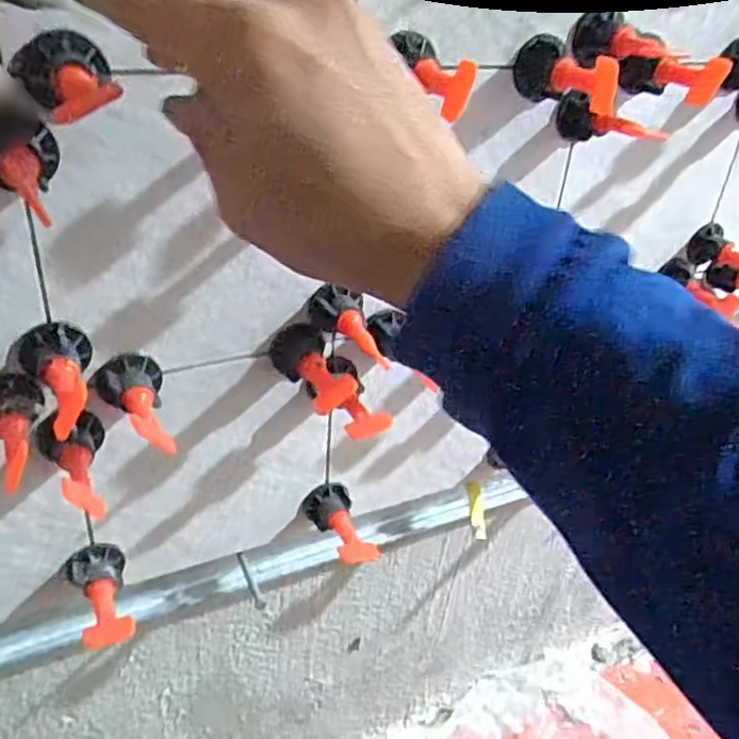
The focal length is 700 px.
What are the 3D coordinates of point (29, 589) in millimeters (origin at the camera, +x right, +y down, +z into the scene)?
(-196, 127, 405)

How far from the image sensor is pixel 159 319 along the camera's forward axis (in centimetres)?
35.7

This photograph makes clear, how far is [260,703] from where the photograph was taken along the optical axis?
614 millimetres

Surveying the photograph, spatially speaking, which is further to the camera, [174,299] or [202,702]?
[202,702]

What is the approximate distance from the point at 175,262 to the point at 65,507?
0.156 m

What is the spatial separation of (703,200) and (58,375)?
438mm

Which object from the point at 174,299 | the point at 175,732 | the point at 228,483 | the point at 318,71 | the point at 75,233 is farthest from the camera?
the point at 175,732

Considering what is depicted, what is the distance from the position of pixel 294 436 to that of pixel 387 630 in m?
0.295

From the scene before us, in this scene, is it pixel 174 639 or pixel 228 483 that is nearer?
pixel 228 483

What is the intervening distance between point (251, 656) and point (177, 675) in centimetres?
6.0

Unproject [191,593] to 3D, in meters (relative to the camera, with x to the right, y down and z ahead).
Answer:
(-0.125, 0.157, 0.493)

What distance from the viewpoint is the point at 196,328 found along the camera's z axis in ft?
1.215

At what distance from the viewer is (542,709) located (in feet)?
2.523

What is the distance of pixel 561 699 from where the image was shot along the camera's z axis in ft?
2.575

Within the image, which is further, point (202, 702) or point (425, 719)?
point (425, 719)

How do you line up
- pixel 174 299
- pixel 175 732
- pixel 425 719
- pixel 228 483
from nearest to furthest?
1. pixel 174 299
2. pixel 228 483
3. pixel 175 732
4. pixel 425 719

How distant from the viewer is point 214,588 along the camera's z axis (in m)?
0.500

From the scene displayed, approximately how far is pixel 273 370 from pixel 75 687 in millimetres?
292

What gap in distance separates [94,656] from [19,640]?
63 mm

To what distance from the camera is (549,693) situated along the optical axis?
78.8 cm

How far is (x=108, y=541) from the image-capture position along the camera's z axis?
16.18 inches

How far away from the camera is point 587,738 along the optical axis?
758 millimetres

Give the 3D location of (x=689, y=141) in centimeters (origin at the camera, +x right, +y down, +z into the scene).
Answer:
(21.0, -15.0, 46.1)
